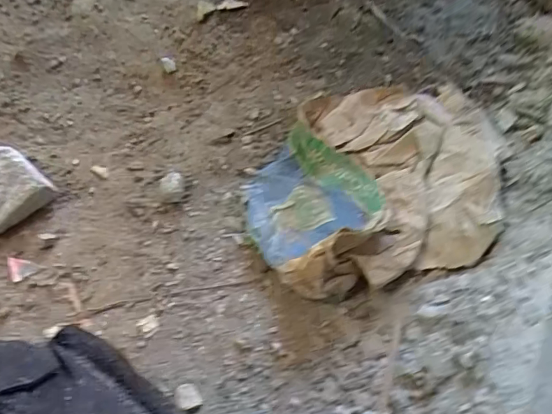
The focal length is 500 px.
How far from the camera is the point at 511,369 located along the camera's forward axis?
507 mm

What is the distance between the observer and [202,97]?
29.66 inches

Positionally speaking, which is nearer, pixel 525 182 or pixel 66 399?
pixel 66 399

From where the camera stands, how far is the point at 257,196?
0.648 m

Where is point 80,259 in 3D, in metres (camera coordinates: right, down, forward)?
(-0.239, 0.064, 0.609)

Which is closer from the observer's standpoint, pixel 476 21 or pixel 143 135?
pixel 143 135

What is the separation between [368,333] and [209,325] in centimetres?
17.9

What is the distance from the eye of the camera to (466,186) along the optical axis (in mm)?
628

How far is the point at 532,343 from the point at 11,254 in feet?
1.978

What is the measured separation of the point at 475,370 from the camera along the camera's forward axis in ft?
1.670

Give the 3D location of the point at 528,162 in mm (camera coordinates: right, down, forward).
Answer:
(345, -61, 682)

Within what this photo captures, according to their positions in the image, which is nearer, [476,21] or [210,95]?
[210,95]

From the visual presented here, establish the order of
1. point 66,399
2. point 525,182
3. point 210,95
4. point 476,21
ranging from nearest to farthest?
point 66,399, point 525,182, point 210,95, point 476,21

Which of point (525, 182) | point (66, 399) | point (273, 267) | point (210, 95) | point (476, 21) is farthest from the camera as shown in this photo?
point (476, 21)

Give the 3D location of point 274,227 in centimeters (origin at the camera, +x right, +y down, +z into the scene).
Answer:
(-0.2, 2.5, 60.6)

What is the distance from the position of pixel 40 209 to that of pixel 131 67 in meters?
0.278

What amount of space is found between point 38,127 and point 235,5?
1.235ft

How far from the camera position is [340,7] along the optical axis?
851mm

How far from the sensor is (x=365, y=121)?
0.685 m

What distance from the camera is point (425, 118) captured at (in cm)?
67.7

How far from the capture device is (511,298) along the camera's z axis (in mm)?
556

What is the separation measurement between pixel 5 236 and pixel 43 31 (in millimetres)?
379

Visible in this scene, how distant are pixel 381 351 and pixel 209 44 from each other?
1.769ft
